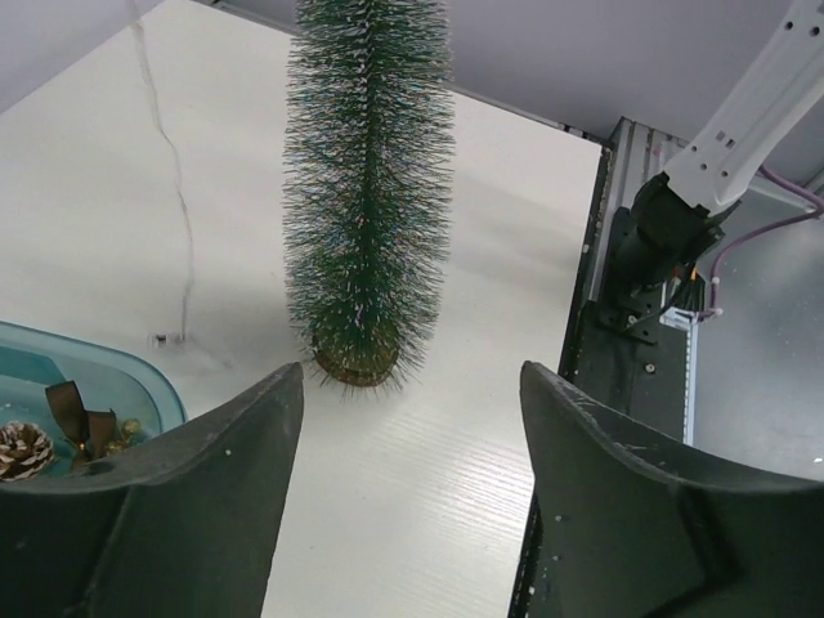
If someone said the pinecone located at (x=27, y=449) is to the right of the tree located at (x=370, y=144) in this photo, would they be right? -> no
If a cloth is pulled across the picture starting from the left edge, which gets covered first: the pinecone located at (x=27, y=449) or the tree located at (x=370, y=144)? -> the pinecone
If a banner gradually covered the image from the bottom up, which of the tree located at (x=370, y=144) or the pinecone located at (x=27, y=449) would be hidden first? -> the pinecone
